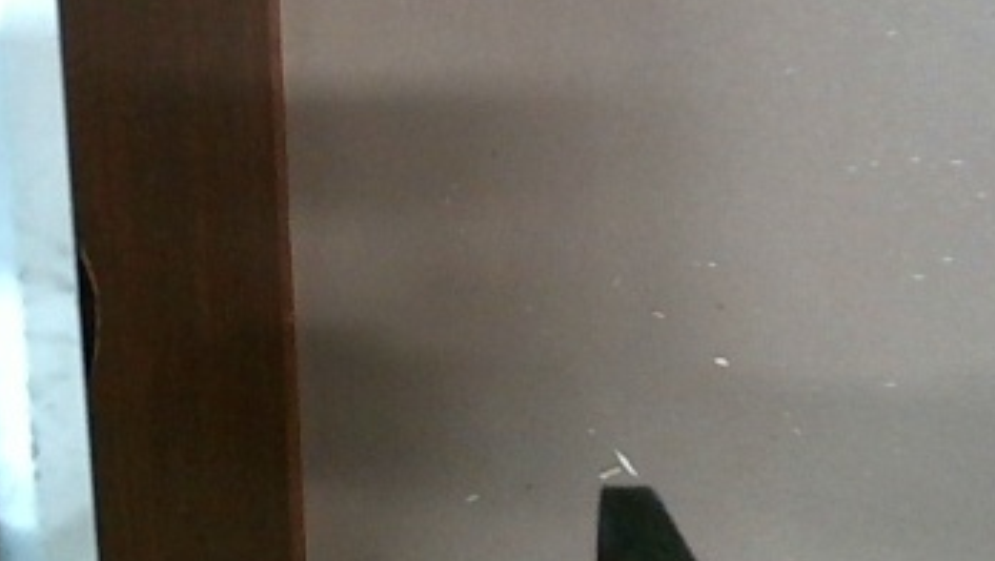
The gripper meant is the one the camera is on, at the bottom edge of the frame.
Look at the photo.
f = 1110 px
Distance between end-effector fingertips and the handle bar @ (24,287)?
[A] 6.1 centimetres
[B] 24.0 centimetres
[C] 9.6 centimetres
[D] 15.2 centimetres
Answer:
[A] 6.1 centimetres
